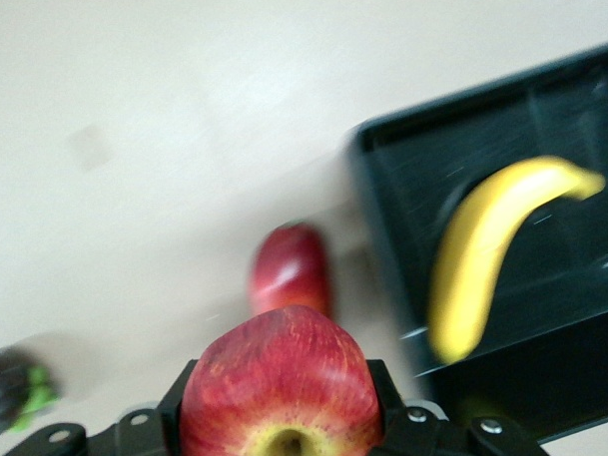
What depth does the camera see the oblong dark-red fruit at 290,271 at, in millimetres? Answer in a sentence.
Seen from the camera, the oblong dark-red fruit at 290,271 lies at a depth of 277 millimetres.
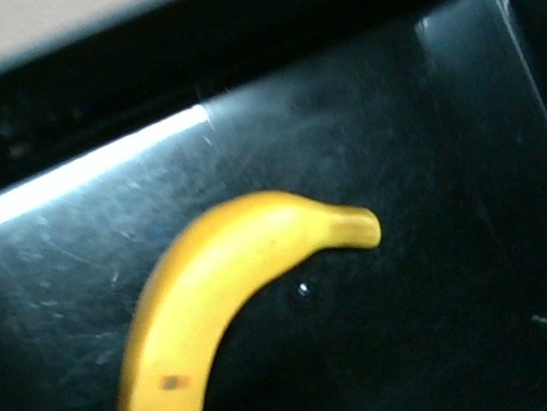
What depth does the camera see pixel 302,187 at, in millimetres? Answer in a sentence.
Seen from the camera, pixel 302,187 lies at a depth of 273 millimetres.
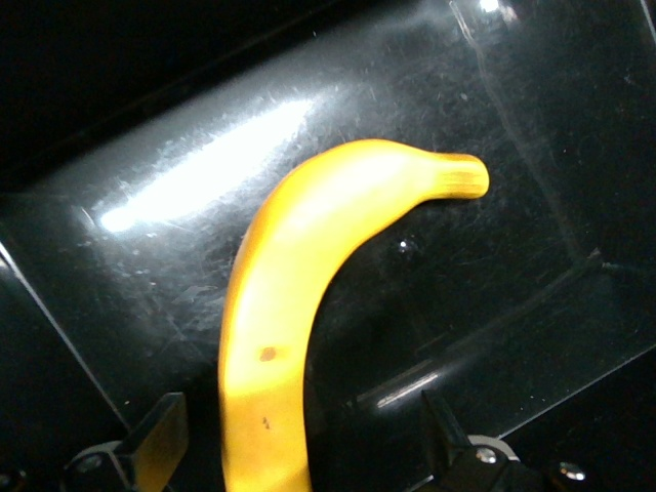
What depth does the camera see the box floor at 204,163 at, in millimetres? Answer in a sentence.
Seen from the camera, the box floor at 204,163 lies at a depth of 167 millimetres.
